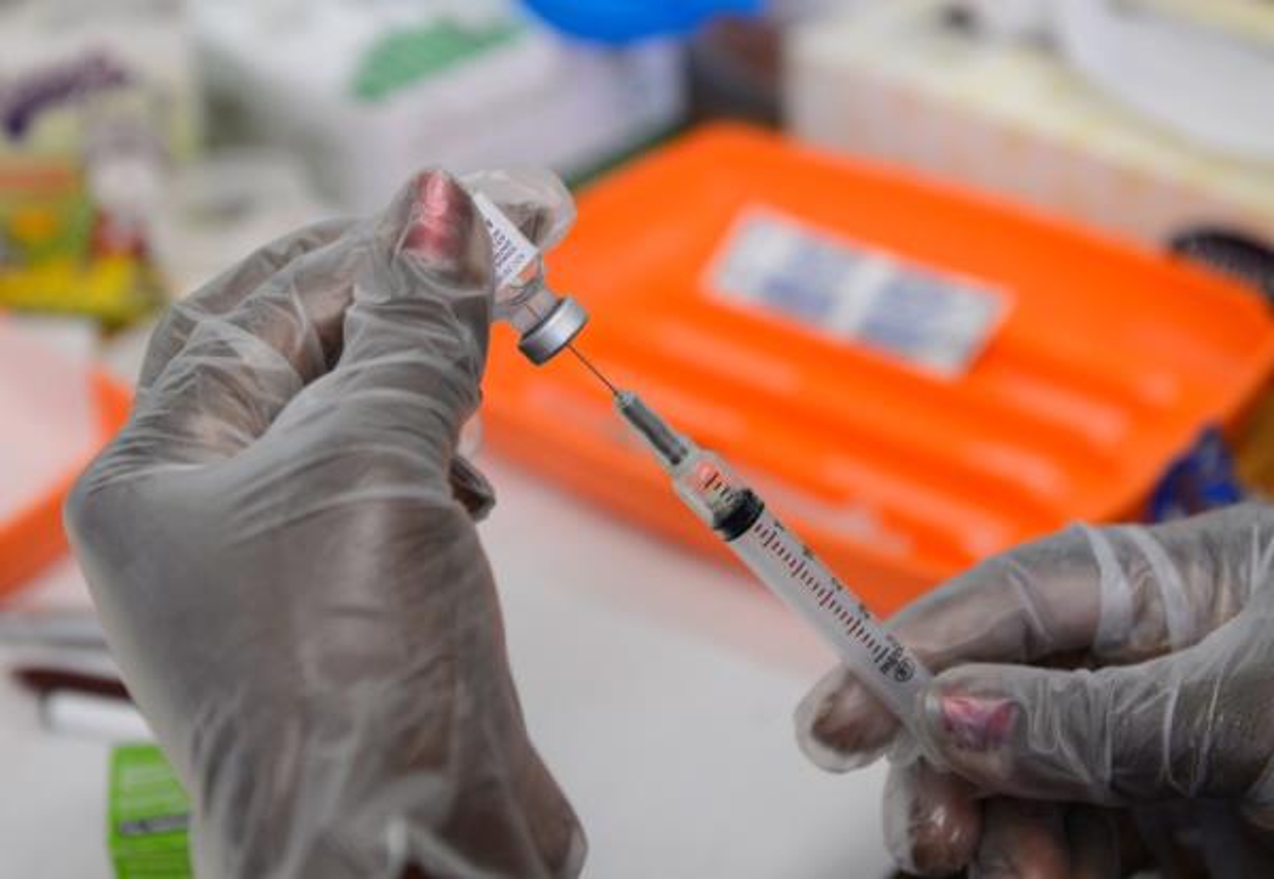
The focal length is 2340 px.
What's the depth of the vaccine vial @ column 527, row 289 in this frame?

42.9cm.

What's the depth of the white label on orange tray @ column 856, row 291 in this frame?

68.0cm.

